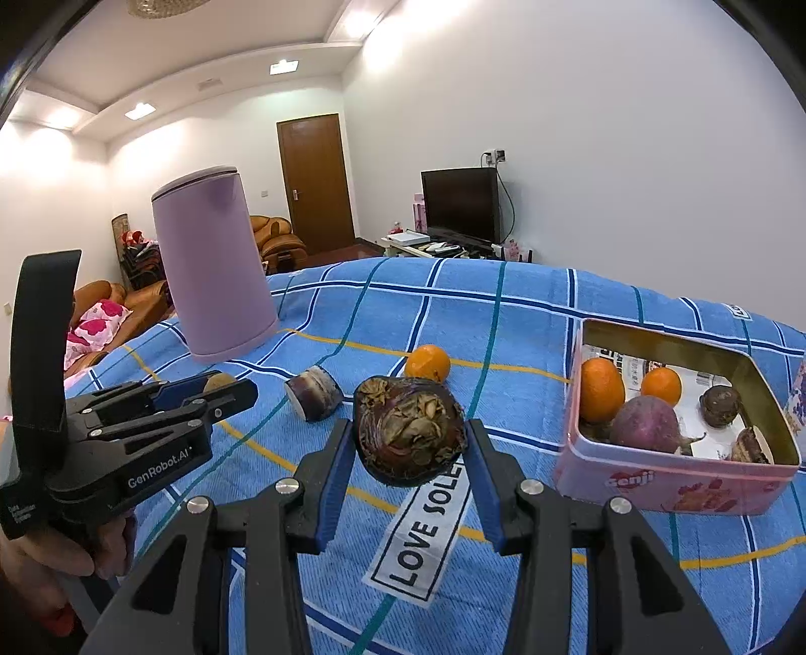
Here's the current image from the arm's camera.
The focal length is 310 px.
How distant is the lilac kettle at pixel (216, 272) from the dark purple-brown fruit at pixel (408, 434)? Approx. 0.317m.
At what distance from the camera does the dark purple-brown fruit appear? Approx. 0.103m.
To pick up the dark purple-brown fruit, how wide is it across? Approx. 0.040m.
